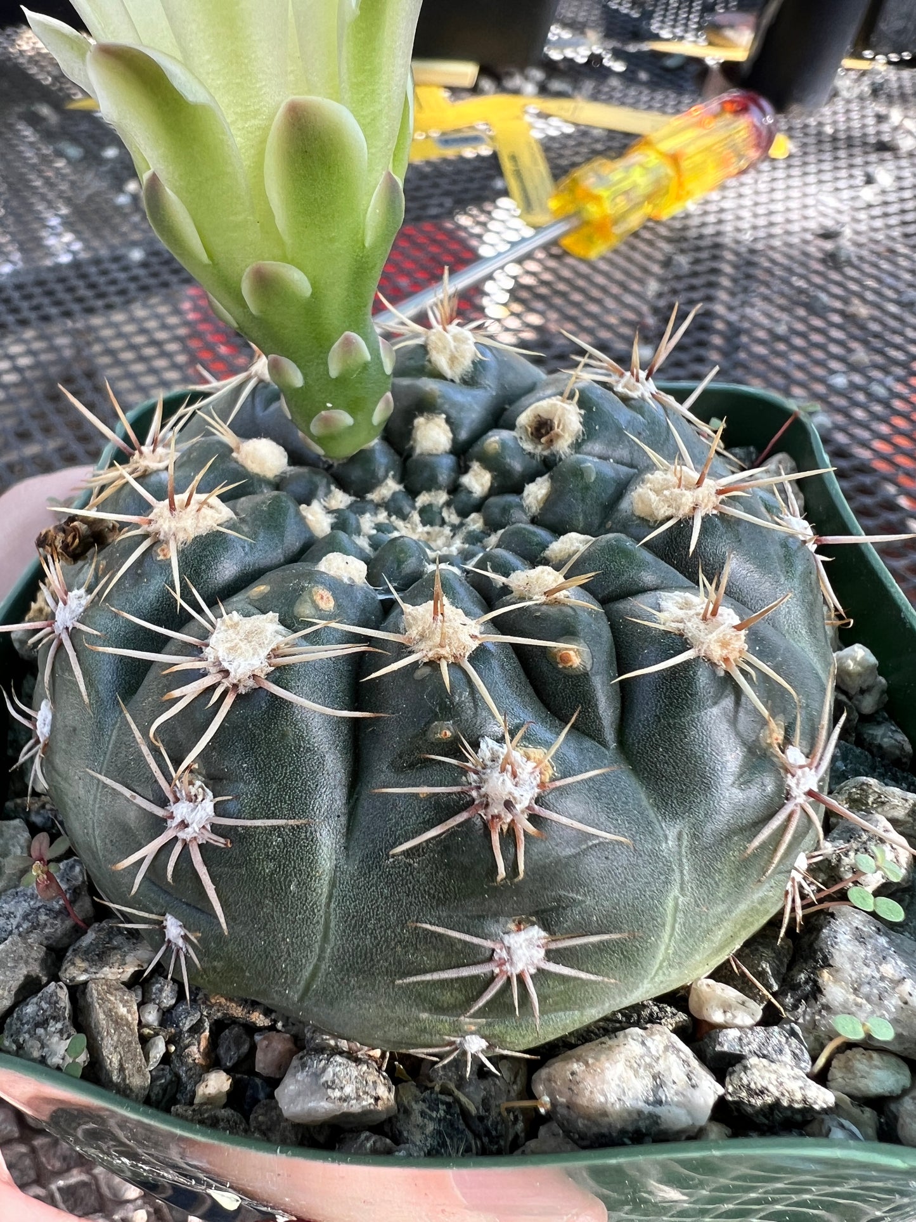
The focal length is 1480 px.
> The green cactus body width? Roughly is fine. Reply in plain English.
87mm wide.
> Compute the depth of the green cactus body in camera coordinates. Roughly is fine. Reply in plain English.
The camera is 161mm from the green cactus body.
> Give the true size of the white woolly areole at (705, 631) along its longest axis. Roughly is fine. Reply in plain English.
close to 12mm
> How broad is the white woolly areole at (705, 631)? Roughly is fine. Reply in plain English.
6mm, roughly.
